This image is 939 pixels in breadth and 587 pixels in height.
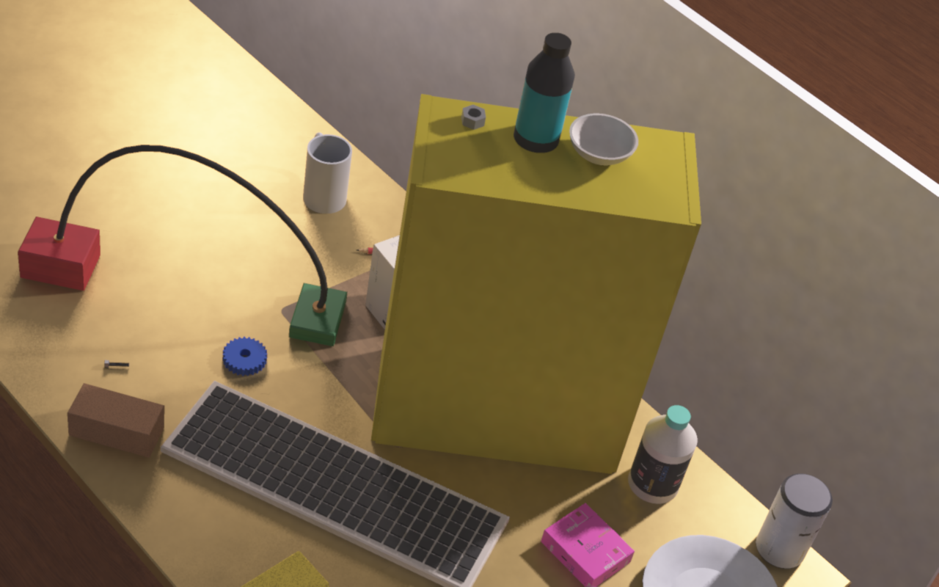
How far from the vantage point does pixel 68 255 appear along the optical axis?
7.034 ft

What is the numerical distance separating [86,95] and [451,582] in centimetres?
103.6

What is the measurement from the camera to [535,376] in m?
1.954

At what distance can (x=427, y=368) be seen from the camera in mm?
1953

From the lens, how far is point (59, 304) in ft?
7.063

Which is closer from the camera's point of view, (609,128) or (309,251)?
(609,128)

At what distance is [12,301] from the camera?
2.144 m

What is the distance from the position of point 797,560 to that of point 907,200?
519 millimetres

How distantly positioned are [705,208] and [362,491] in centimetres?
78.0

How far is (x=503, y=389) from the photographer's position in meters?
1.974

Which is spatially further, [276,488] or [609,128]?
[276,488]

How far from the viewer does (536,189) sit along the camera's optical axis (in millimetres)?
1762

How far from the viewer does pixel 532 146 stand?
1.800m

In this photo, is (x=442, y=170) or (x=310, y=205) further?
(x=310, y=205)

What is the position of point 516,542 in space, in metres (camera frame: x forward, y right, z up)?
(1.987, 0.060, -0.315)

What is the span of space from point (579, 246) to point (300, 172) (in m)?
0.740

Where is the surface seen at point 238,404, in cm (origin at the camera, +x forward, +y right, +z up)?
(205.5, -30.2, -14.6)
